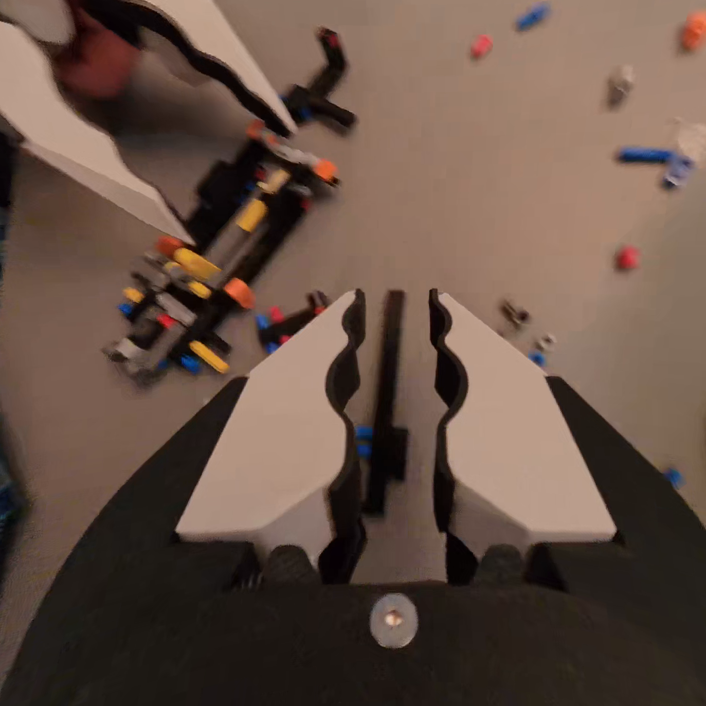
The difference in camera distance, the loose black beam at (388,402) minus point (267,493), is 11.8 centimetres.
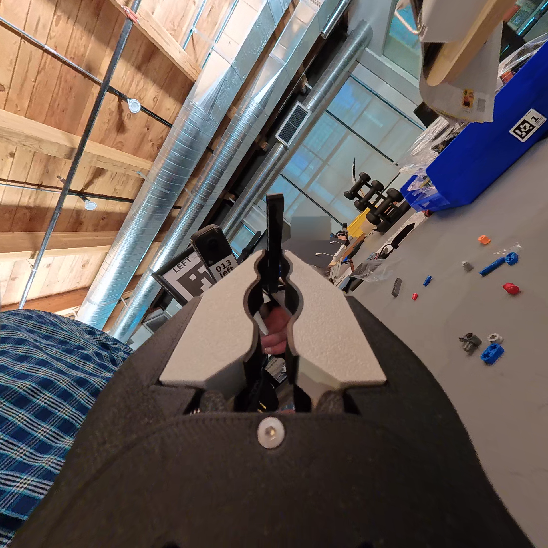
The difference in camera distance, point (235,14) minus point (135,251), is -102.1 centimetres.
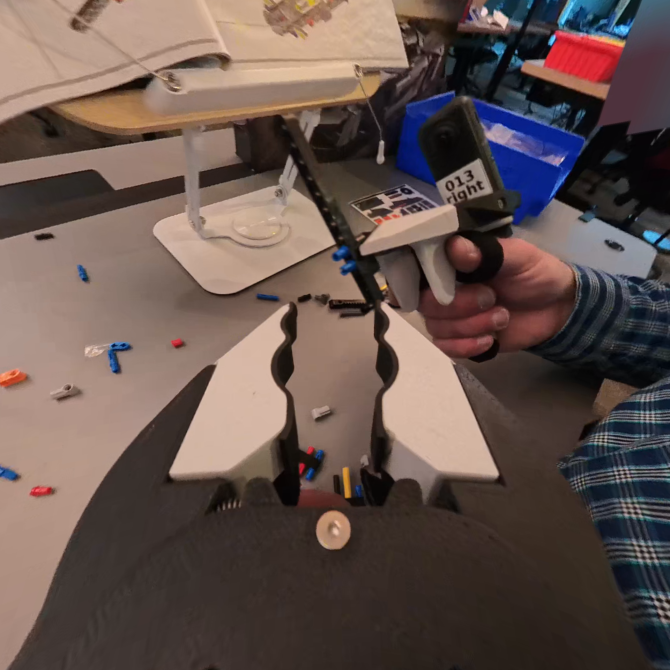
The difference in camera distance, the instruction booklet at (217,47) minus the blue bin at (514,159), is -25.1 centimetres.
